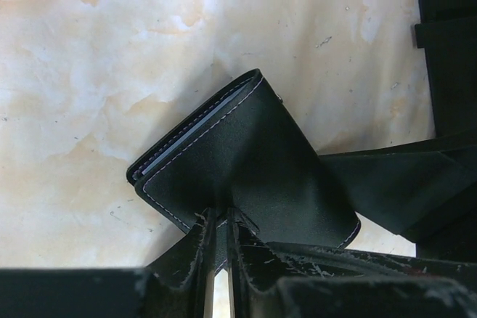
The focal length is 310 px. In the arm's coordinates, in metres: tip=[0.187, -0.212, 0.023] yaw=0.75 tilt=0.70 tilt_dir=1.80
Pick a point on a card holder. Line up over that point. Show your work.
Card holder: pixel (234, 159)
Where the gripper would land: (220, 215)
Error right in the picture ≈ 0.008 m
Error up in the picture ≈ 0.026 m
Picture right, in the arm's axes = (cos(yaw), sin(yaw)) = (cos(0.75), sin(0.75)) = (0.732, 0.682)
Picture up, in the arm's axes = (-sin(yaw), cos(yaw)) = (-0.682, 0.732)
Move = error right × picture right + error up × picture up = 0.008 × (0.732, 0.682) + 0.026 × (-0.682, 0.732) = (-0.012, 0.024) m
Target = tip + move = (0.187, -0.212) + (-0.012, 0.024) = (0.175, -0.188) m
Distance to move = √((-0.012)² + 0.024²) = 0.027 m
Lined up already (within 0.02 m)? 0.027 ≥ 0.02, so no
